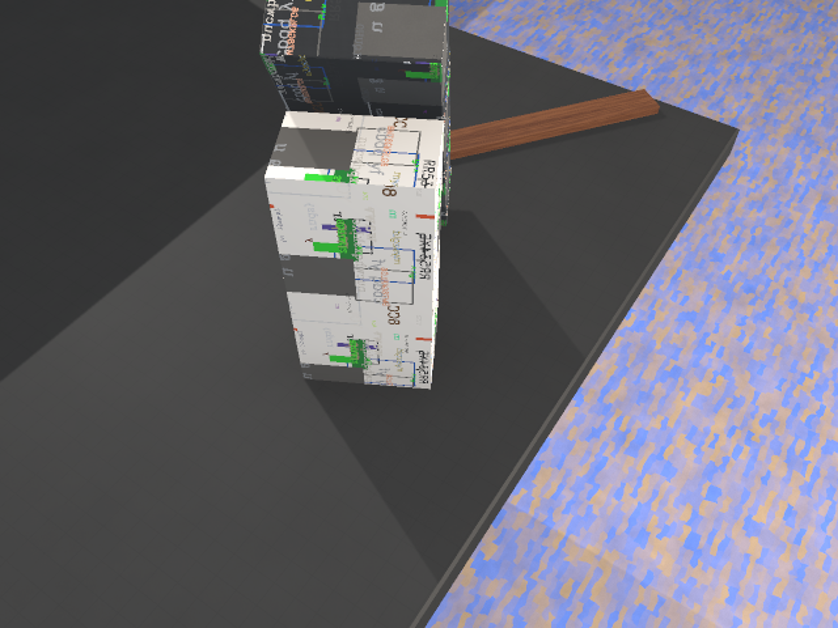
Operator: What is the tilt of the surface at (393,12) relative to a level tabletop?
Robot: 30 deg
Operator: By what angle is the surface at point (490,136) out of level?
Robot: 2 deg
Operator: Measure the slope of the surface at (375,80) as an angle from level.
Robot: 60 deg
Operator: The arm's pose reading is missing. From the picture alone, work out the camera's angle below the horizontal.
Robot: 51 deg
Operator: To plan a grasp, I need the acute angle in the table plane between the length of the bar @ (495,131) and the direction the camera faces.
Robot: 71 deg
